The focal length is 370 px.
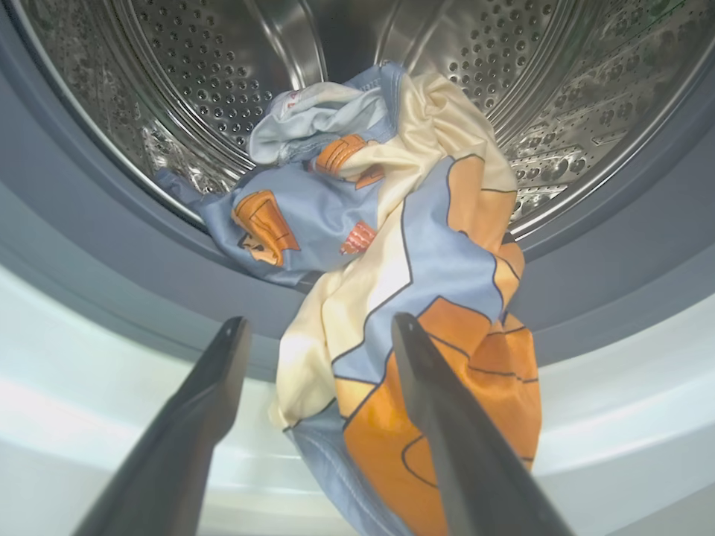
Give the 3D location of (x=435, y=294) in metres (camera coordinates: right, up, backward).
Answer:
(0.032, -0.011, -0.154)

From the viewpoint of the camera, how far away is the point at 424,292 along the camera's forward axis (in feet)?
0.50

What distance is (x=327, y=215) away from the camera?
0.612 feet

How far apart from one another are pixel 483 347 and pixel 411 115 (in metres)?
0.13

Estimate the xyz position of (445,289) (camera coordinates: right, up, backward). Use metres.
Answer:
(0.036, -0.009, -0.155)

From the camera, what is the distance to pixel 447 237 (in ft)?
0.54

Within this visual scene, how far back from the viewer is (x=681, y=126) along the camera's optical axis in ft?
0.58

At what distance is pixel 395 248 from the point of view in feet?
0.54

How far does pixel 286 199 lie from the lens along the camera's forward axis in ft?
0.64

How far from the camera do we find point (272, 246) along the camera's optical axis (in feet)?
0.64

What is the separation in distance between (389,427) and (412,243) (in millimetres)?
76

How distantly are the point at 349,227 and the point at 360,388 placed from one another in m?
0.08

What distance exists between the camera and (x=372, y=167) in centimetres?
19.5
